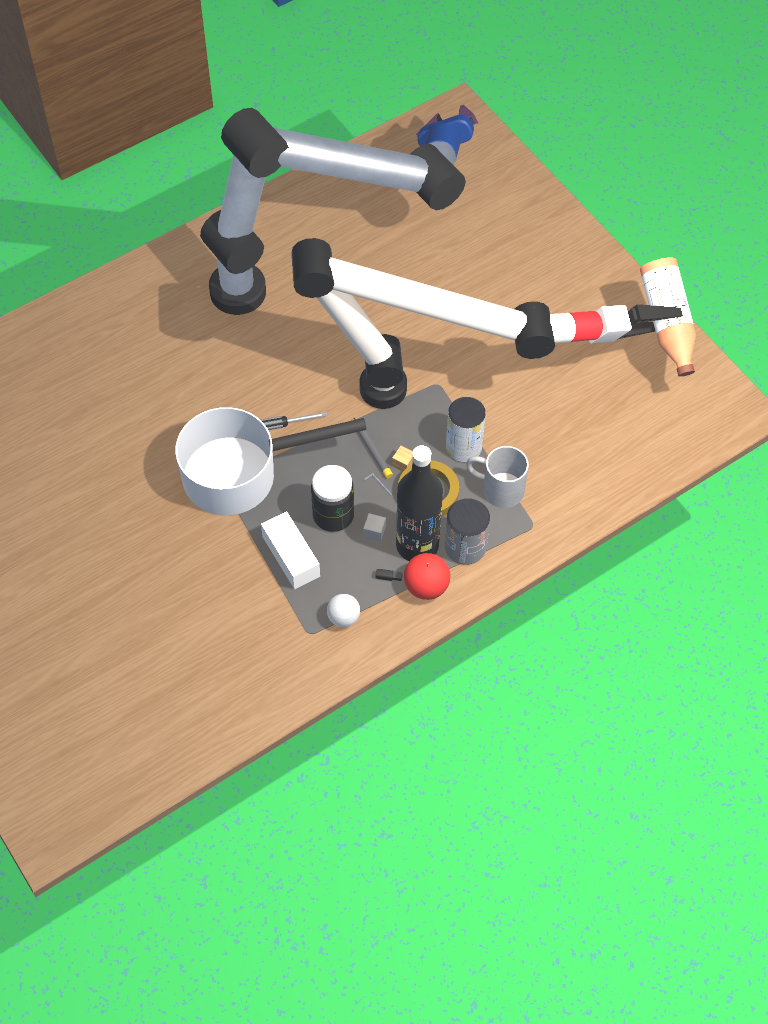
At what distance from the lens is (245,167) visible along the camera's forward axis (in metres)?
2.819

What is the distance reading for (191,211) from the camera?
440.3 cm

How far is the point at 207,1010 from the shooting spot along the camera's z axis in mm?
3343

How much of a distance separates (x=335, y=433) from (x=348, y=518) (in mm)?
151

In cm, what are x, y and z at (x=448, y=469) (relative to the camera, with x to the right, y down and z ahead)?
(11.6, -7.6, 290.7)

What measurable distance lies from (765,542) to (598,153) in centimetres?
127.6

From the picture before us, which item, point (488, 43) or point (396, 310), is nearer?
point (396, 310)

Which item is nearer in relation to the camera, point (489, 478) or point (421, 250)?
point (489, 478)

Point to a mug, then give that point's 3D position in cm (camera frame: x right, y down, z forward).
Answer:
(502, 475), at (21.4, -6.6, 292.5)

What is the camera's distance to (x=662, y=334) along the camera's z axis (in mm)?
2876

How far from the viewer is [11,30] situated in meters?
4.093

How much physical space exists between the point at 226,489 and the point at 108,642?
330mm

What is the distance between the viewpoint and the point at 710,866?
3501mm

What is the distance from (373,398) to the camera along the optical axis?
297.4 cm

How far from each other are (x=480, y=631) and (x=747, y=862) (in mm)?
786

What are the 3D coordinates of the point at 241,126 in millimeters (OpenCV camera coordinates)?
(-246, -665, 2797)

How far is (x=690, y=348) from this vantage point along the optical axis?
2873mm

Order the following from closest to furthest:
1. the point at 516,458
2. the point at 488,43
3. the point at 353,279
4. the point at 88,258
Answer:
the point at 353,279 → the point at 516,458 → the point at 88,258 → the point at 488,43
